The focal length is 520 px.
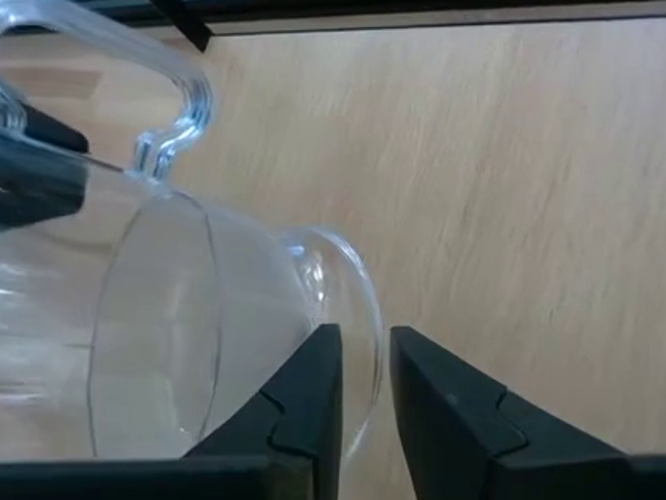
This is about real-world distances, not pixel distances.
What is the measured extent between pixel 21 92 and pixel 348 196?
0.33 m

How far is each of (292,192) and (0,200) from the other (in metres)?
0.09

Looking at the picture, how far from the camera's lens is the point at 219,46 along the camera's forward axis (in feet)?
0.71

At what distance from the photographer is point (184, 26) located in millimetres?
212

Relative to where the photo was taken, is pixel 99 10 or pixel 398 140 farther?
pixel 99 10

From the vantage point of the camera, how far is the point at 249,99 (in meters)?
0.20

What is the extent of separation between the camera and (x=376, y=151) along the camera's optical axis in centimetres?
16.5

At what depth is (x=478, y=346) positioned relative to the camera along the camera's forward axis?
132 mm

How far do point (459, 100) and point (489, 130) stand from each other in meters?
0.01

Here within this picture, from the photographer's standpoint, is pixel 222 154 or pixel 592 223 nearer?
pixel 592 223

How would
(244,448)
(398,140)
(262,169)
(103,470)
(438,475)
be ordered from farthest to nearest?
(262,169)
(398,140)
(438,475)
(244,448)
(103,470)

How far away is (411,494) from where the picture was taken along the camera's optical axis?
0.420 feet

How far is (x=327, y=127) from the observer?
0.18 m

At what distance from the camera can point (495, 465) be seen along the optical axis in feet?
0.20

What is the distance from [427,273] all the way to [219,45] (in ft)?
0.45

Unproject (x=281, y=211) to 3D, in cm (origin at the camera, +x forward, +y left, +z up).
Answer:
(17.5, 1.7, 1.3)

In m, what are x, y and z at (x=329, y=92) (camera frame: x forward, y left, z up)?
(0.182, 0.001, 0.055)

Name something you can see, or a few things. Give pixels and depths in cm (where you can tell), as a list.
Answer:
- handle (84, 70): 34.5 cm
- glass (126, 348)
